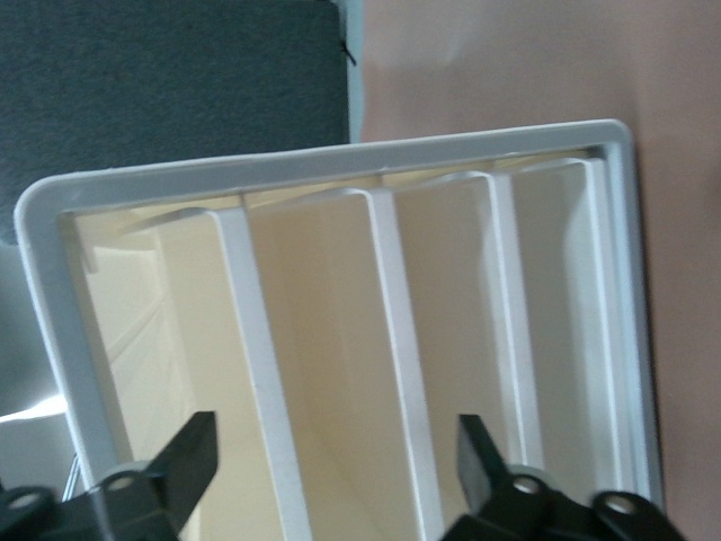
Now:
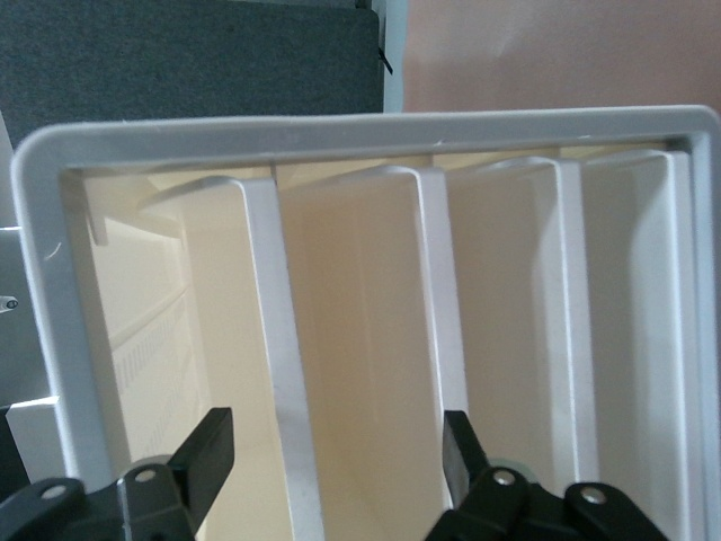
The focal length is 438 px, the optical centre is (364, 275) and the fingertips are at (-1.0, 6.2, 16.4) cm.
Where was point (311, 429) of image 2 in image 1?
[290, 423]
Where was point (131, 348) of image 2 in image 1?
[124, 358]
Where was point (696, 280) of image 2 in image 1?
[617, 267]
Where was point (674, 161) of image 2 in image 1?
[592, 167]
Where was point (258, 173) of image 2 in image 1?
[228, 201]
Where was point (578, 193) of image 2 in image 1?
[510, 201]
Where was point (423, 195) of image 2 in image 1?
[374, 212]
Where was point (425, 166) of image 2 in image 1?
[375, 186]
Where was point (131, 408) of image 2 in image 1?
[127, 412]
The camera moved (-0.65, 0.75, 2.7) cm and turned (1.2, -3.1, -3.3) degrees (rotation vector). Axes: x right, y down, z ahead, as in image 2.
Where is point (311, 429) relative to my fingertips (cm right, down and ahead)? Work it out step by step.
In image 1: (290, 423)
Lens distortion: small
Corrected for the turn = (290, 423) rotated by (-1.2, 3.1, 3.3) degrees = (305, 428)
Parallax in x = 305 - 311 = -6 px, too small to triangulate
Depth by eye ~ 16.2 cm
Right of the camera = (x - centre x) * depth / focal length = (311 - 364) * 16.2 / 438 = -2.0 cm
Down from the camera = (y - centre y) * depth / focal length = (429 - 275) * 16.2 / 438 = 5.7 cm
Offset = (right, down, depth) - fingertips = (-2.0, 5.7, 16.2) - (-1.0, 6.2, 16.4) = (-1.0, -0.5, -0.2) cm
Is that point where the fingertips would close? yes
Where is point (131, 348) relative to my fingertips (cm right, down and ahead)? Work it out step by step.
In image 1: (124, 358)
Lens distortion: small, but the parallax is too slight for a reliable depth
Depth by eye ~ 20.5 cm
Right of the camera = (x - centre x) * depth / focal length = (131 - 364) * 20.5 / 438 = -10.9 cm
Down from the camera = (y - centre y) * depth / focal length = (348 - 275) * 20.5 / 438 = 3.4 cm
Offset = (right, down, depth) - fingertips = (-10.9, 3.4, 20.5) - (-1.0, 6.2, 16.4) = (-9.9, -2.8, 4.1) cm
Is that point where the fingertips would close? no
